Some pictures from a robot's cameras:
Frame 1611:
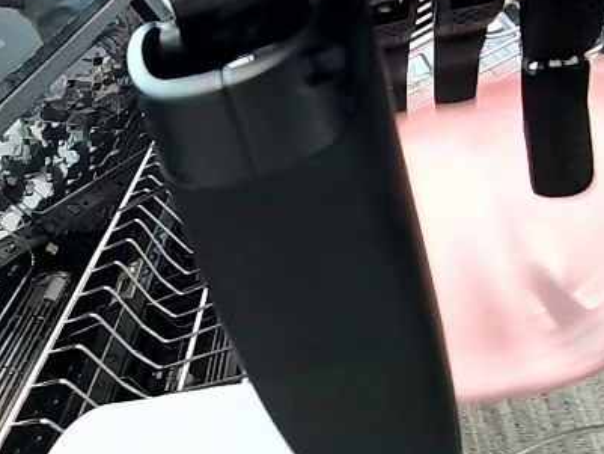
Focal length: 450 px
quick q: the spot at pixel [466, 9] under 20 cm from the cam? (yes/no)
Yes.
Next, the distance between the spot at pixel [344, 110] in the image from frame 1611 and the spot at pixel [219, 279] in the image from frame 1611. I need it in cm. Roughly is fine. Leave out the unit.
3
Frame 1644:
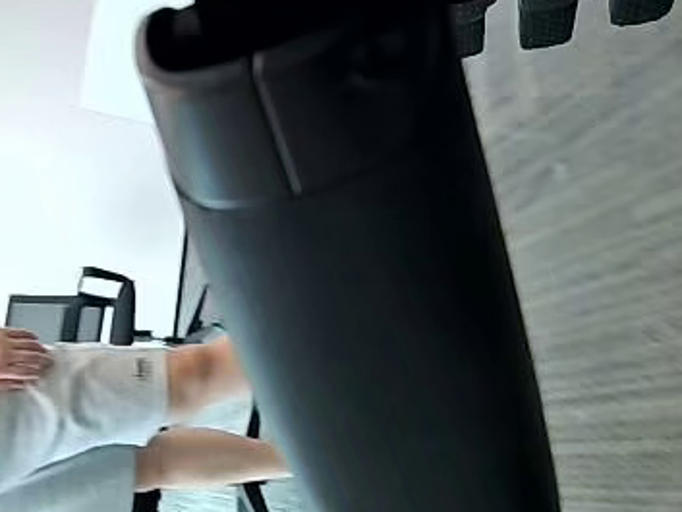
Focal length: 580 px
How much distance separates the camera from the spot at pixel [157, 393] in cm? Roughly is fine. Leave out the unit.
119
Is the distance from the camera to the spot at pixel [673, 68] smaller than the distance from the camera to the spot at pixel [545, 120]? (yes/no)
Yes.
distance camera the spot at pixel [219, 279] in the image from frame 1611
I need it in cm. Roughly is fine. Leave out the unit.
6
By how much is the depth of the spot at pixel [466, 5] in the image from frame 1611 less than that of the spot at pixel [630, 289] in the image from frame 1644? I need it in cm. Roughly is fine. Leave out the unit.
65
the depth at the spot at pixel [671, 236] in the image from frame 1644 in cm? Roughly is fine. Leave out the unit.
74
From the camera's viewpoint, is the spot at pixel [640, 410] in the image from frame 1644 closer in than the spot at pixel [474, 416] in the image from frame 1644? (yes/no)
No.
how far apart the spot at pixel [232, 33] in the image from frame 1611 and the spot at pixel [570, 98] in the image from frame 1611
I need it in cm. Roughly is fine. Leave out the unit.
10
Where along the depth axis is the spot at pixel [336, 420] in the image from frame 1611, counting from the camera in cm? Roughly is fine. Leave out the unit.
7
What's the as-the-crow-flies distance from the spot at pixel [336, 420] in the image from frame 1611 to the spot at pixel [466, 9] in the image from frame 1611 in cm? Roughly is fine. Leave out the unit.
10
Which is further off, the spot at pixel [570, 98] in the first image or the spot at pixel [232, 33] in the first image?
spot at pixel [570, 98] in the first image
